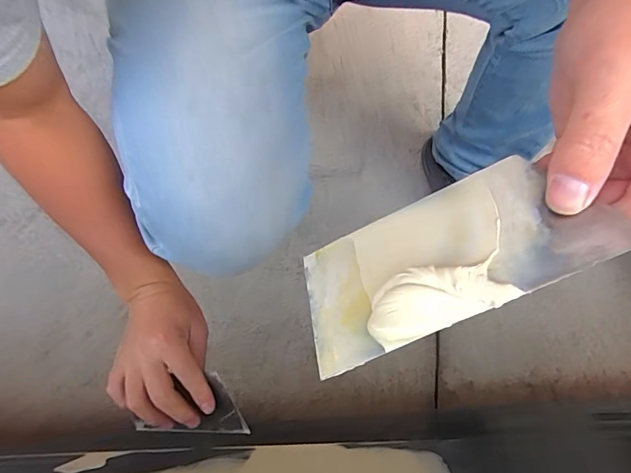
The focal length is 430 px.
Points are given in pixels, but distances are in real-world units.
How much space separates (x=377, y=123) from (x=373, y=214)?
0.18 meters

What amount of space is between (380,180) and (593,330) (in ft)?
1.55

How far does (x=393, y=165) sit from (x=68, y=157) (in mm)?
541

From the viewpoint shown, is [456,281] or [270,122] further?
[270,122]

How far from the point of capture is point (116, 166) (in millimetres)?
493

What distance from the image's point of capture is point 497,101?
1.584 ft

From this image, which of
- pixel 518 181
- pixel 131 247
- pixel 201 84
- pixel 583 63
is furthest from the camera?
pixel 131 247

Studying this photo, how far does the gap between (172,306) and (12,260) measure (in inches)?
20.81

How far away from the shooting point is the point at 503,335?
75.9cm

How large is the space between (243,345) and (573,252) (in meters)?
0.68

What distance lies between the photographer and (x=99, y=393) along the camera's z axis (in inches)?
30.45

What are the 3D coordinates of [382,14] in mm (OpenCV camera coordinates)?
(134, -441, 844)

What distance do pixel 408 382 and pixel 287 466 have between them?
0.857 ft

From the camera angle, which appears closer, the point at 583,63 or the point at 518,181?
the point at 583,63

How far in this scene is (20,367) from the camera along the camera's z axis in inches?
31.31

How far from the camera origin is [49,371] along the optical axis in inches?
31.23

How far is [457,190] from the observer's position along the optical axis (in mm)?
212

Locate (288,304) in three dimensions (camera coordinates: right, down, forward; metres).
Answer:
(-0.047, 0.122, 0.778)

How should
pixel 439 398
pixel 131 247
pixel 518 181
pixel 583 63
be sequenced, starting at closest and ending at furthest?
pixel 583 63, pixel 518 181, pixel 131 247, pixel 439 398

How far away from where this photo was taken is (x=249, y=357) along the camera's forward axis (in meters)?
0.77

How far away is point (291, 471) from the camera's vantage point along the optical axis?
59.7 centimetres

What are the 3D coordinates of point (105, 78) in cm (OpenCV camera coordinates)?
(-40.7, -30.8, 86.5)

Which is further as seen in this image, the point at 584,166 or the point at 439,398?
the point at 439,398
